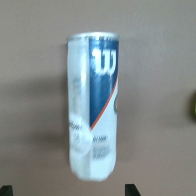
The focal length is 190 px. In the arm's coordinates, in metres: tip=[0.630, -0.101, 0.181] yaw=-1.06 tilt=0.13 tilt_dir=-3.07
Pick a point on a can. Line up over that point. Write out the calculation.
Can: at (92, 106)
Spot straight below the gripper: (78, 139)
Error right in the picture ≈ 0.021 m
Error up in the picture ≈ 0.050 m
Picture right, in the arm's axes = (cos(yaw), sin(yaw)) = (cos(-1.06), sin(-1.06)) = (0.489, -0.872)
Picture up, in the arm's axes = (-sin(yaw), cos(yaw)) = (0.872, 0.489)
Move = error right × picture right + error up × picture up = 0.021 × (0.489, -0.872) + 0.050 × (0.872, 0.489) = (0.054, 0.006) m
Goal = tip + move = (0.630, -0.101) + (0.054, 0.006) = (0.684, -0.095) m
Distance to move = √(0.054² + 0.006²) = 0.054 m
Lined up already (within 0.02 m)? 0.054 ≥ 0.02, so no
